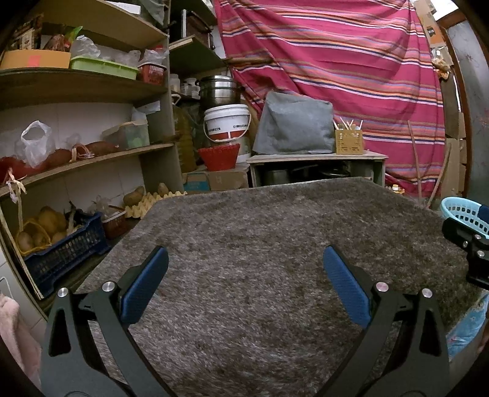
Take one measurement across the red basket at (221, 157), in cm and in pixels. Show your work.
Actual span ≈ 18.7 cm
Opposite edges: (203, 160), (237, 155)
Span in pixels = √((237 − 203)² + (160 − 155)²) = 34 px
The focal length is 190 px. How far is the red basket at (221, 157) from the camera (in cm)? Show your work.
Distance = focal length × actual span / span in pixels = 190 × 18.7 / 34 = 104.5 cm
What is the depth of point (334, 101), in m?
1.09
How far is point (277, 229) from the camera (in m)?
0.36
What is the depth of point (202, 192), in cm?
95.3
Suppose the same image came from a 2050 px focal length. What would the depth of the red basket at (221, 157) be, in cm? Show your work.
Distance = focal length × actual span / span in pixels = 2050 × 18.7 / 34 = 1127.5 cm
